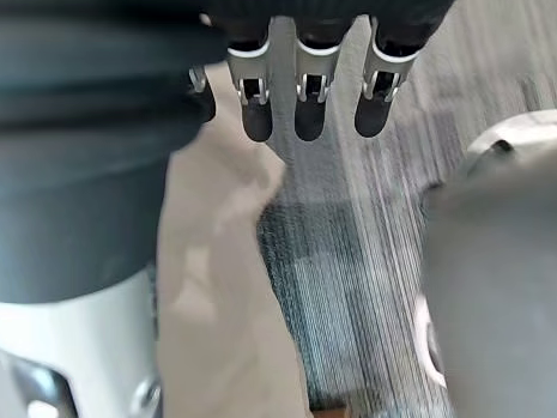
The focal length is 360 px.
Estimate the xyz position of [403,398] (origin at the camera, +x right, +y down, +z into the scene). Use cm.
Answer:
(19.3, 29.4, 54.7)

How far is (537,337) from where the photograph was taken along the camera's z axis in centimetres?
10.4

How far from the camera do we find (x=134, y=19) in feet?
0.15

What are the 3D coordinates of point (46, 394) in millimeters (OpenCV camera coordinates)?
(-39, 31, 60)

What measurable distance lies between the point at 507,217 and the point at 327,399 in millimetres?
549

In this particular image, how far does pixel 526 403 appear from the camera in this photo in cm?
10.5

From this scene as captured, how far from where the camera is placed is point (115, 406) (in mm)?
65

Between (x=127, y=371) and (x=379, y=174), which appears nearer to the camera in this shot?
(x=127, y=371)

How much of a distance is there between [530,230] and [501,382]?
49mm

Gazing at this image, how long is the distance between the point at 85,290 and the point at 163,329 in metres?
0.18

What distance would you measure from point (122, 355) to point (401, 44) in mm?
112

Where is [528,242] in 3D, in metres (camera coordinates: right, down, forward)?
(0.079, 0.011, 0.113)

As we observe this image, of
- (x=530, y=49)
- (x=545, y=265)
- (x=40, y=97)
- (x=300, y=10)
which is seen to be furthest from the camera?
(x=530, y=49)

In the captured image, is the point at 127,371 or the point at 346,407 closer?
the point at 127,371

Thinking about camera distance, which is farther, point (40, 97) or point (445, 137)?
point (445, 137)

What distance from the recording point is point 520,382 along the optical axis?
106 mm

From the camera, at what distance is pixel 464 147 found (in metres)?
0.54

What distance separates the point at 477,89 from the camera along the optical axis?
21.09 inches

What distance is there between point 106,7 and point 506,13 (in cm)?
65.7

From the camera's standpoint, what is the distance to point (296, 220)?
1.919 feet

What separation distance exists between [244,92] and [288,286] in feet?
1.56

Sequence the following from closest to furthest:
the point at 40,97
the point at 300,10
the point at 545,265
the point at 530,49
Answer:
the point at 40,97, the point at 300,10, the point at 545,265, the point at 530,49

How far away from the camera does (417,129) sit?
0.55 meters
